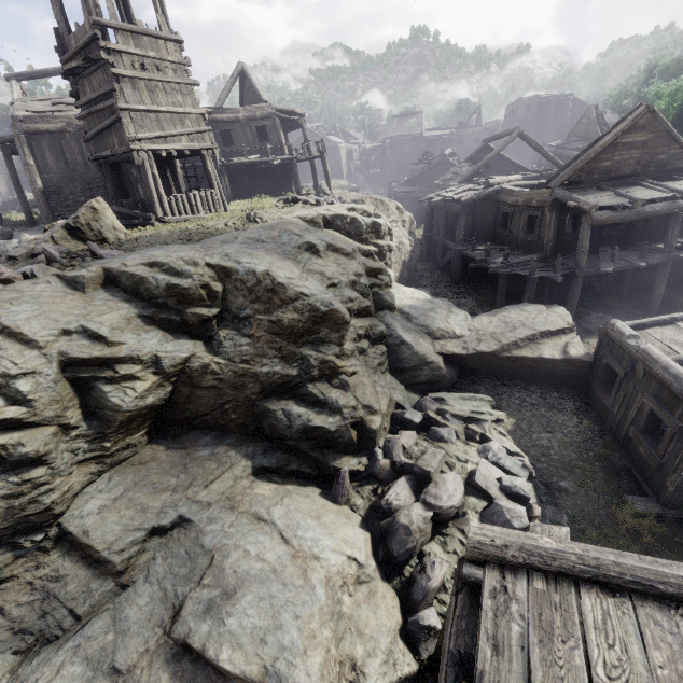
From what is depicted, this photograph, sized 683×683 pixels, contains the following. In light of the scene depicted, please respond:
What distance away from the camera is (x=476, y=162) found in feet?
94.7

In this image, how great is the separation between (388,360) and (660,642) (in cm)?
992

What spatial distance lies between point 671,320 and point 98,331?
15640 millimetres

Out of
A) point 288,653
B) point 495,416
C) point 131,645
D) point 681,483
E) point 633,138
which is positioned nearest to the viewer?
point 288,653

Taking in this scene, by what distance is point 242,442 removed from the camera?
357 inches

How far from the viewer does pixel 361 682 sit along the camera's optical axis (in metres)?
5.51

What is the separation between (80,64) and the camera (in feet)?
41.6

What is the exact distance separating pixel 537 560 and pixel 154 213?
16077 millimetres

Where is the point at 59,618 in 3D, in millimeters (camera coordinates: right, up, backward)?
(-4985, -4913, -6085)

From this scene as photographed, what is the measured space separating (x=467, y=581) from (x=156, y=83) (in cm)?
1803

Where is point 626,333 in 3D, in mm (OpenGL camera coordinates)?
(8532, 237, -10346)

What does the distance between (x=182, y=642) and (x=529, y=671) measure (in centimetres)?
551

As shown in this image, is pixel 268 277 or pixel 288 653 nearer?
pixel 288 653

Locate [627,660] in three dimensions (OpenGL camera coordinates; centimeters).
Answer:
(234, -261, -282)

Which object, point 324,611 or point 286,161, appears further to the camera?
point 286,161

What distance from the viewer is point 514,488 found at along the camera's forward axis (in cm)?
846

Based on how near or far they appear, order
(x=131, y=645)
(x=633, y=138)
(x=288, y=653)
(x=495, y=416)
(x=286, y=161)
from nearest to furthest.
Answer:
(x=288, y=653) → (x=131, y=645) → (x=495, y=416) → (x=633, y=138) → (x=286, y=161)

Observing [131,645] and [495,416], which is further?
[495,416]

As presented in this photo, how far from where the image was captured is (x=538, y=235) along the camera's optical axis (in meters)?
17.6

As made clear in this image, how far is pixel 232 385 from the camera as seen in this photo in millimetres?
8484

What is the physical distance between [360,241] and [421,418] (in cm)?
871

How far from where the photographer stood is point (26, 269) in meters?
7.59

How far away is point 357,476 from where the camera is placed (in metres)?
9.28
